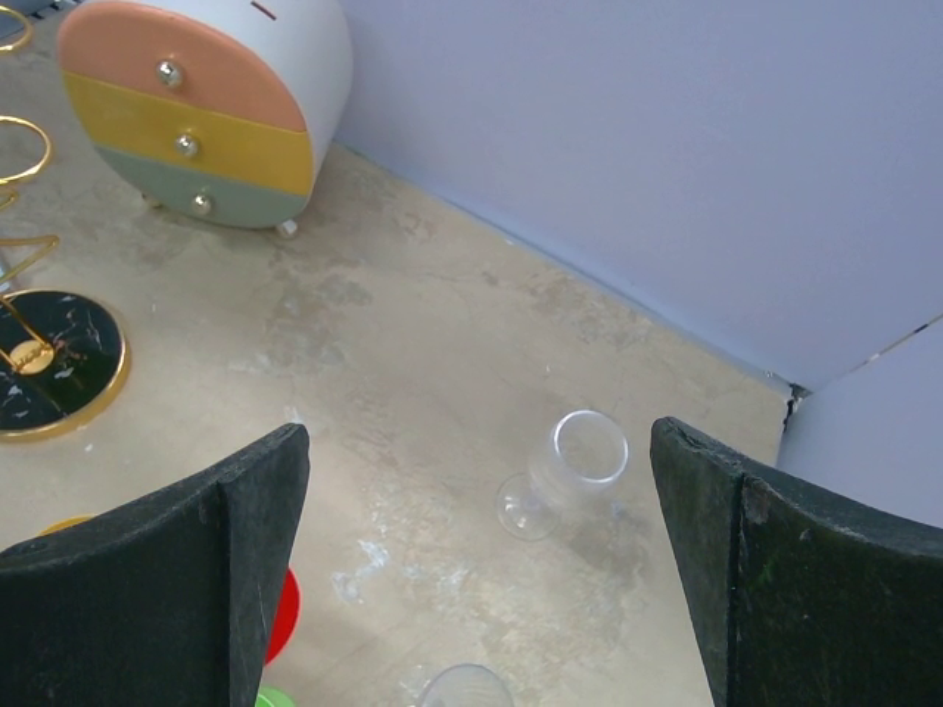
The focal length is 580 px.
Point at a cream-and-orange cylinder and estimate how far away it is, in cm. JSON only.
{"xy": [211, 102], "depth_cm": 51.3}
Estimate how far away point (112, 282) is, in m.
0.612
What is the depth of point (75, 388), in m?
0.533
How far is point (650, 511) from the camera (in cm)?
61.8
